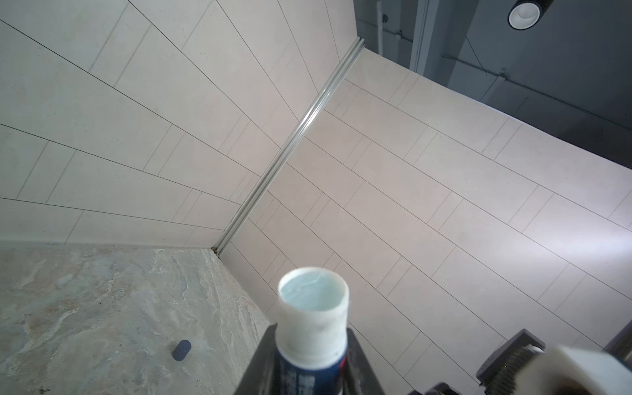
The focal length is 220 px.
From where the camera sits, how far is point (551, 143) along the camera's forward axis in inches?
24.36

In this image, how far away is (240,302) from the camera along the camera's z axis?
0.714 m

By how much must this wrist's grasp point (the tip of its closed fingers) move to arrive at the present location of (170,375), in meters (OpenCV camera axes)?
(-0.246, 0.232, 0.310)

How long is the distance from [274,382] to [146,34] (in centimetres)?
56.6

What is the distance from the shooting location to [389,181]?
74.5 centimetres

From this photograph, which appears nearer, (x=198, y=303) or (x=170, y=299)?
(x=170, y=299)

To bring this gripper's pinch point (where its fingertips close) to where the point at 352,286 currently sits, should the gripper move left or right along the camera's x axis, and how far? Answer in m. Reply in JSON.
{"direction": "right", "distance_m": 0.156}

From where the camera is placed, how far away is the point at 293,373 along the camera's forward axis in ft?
0.235

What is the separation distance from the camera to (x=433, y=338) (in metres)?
0.635

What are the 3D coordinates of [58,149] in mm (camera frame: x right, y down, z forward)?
(-456, -106, 407)

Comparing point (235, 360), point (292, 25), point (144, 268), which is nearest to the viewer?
point (235, 360)

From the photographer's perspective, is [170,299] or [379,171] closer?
[170,299]

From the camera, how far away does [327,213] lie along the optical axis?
0.798 metres

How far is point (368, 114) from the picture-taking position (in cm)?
80.6

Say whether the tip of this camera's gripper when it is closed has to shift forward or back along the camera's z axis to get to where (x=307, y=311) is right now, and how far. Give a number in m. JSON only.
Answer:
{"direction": "back", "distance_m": 0.026}

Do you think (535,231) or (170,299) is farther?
(535,231)

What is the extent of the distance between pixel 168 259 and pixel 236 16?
621 mm

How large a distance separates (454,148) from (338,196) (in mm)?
390

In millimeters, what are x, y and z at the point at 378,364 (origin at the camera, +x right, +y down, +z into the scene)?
(224, 438, 669)

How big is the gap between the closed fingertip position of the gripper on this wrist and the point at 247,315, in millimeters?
665

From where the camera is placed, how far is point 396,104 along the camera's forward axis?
2.553 feet

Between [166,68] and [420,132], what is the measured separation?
2.401 ft

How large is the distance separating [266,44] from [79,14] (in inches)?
14.56

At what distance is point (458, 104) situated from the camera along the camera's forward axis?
2.336 ft

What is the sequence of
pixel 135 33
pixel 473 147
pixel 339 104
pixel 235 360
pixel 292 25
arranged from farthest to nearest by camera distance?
pixel 339 104 > pixel 473 147 > pixel 292 25 > pixel 235 360 > pixel 135 33

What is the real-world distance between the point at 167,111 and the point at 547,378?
2.124 feet

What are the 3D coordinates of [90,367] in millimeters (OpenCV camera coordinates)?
(-331, 226, 339)
